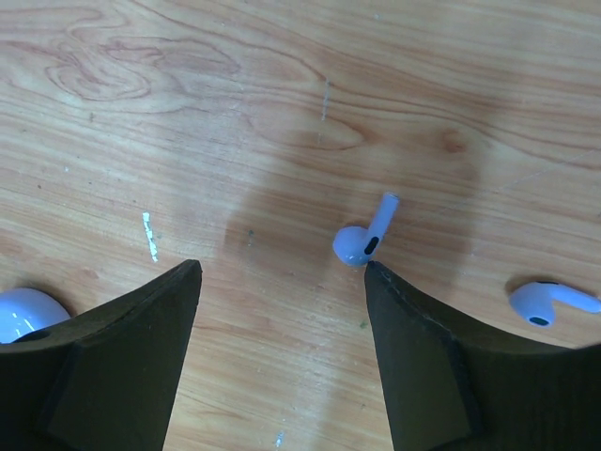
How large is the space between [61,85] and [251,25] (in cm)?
8.5

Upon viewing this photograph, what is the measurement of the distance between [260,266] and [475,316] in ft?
0.31

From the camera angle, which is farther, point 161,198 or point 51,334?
point 161,198

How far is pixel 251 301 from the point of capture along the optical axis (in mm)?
176

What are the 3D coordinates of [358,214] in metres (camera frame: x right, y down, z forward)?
(0.024, -0.003, 0.146)

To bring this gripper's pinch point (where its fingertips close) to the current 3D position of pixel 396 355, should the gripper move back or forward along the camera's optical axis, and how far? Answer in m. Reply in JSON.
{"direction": "back", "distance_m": 0.043}

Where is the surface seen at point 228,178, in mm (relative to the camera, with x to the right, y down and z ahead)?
(-29, -19, 151)

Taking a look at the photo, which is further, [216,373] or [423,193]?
[216,373]

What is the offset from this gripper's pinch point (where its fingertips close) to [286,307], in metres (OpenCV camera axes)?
(0.001, 0.021, 0.024)

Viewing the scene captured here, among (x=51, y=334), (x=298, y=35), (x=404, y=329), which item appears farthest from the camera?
(x=298, y=35)

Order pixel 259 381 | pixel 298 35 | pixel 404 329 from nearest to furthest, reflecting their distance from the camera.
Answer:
pixel 404 329 < pixel 298 35 < pixel 259 381

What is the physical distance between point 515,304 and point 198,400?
0.586 ft

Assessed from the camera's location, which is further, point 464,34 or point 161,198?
point 161,198

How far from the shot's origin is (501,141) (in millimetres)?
124

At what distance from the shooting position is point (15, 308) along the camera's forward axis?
18.7 centimetres

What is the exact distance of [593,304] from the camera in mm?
137

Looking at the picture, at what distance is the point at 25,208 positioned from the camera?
0.18 metres

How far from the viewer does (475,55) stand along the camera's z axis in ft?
0.38

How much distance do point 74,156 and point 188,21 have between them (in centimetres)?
8.1

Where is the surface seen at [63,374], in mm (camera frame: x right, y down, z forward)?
(-41, 26, 63)

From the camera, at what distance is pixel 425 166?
0.13 m

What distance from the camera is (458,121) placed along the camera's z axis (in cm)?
12.5

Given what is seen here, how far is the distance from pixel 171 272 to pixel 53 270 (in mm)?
110

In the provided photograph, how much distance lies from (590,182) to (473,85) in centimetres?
5.3

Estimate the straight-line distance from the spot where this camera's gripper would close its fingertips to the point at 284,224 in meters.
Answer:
0.02

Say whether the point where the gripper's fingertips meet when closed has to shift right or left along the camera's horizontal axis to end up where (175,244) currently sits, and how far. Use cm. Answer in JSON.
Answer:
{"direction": "left", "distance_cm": 5.1}

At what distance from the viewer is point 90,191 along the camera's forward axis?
168 mm
